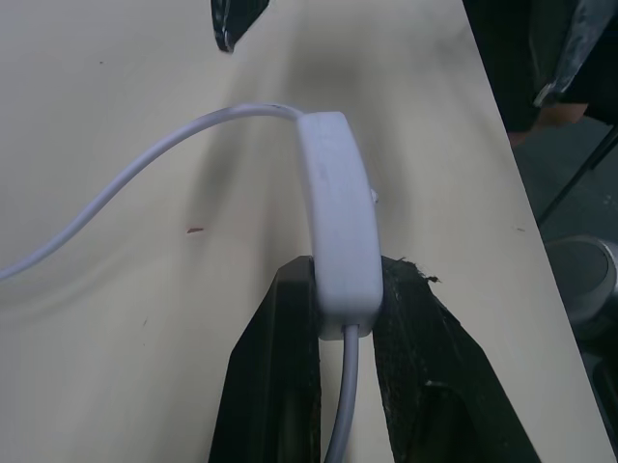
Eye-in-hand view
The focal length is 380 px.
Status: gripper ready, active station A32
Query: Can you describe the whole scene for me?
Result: Dark gripper fingers are at a white, rectangular block with a pale cable coming out of each end. Below it is a light-coloured, flat surface with a few small marks on it. Past the edge of the surface on the right, there is a darker area with a thin dark cable and some objects that are hard to make out.
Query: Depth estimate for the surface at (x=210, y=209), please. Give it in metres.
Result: 0.178 meters
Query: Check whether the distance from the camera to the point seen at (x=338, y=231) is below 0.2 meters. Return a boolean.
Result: true
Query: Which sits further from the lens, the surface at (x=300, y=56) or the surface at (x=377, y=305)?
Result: the surface at (x=300, y=56)
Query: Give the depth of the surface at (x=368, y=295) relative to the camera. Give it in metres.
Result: 0.075 meters
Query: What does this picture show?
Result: It shows a gripper with dark fingers holding a white block with cables at both ends, above a light-coloured surface.
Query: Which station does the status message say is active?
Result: The active station is A32.
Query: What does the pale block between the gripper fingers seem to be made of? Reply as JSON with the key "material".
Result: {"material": "plastic"}
